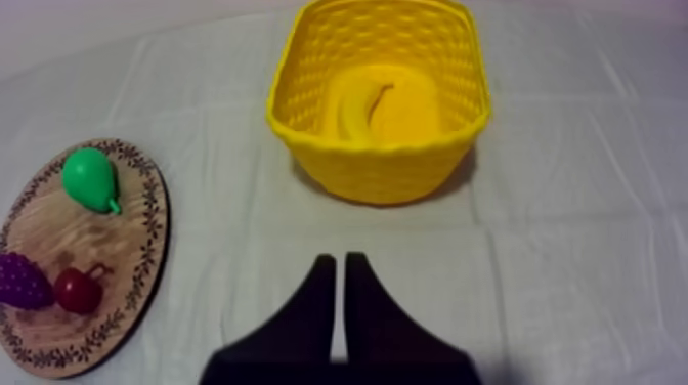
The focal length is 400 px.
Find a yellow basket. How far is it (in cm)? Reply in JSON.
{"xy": [380, 164], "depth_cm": 29.4}
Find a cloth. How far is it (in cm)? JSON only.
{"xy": [574, 267], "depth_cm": 32.6}
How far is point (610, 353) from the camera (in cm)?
28.1
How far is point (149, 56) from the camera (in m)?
0.528
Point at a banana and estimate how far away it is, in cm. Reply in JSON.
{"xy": [354, 111], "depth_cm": 42.9}
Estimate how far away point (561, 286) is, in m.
0.319
